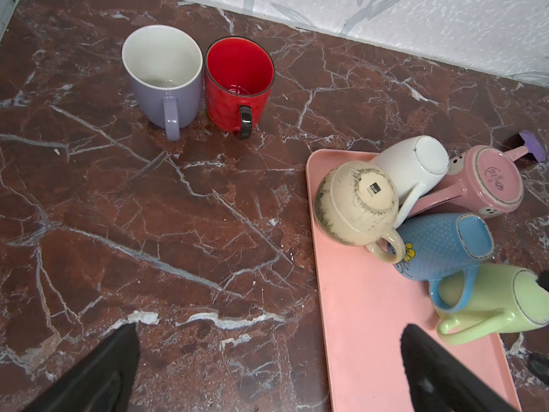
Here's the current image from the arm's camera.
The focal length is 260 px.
[request] If the green mug seen at column 508, row 306 is going to bump into the handle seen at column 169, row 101 by moving sideways, it has to move which way in the picture, left or right?
[reply] Left
[request] In a coordinate system for this image where y increases upward, would the red mug seen at column 239, row 65 get a lower y value than the green mug seen at column 508, row 306?
[reply] No
[request] If you stuck a marker halfway between the handle and the green mug seen at column 508, row 306, which side of the marker would the handle be on, right or left?
[reply] Left
[request] If the items were numbered upward starting from the bottom of the picture, which of the green mug seen at column 508, row 306 or the red mug seen at column 239, row 65 gets the smaller number?
[reply] The green mug
[request] From the camera's view, to which side is the red mug seen at column 239, row 65 displaced from the gripper, left or right?
[reply] Left
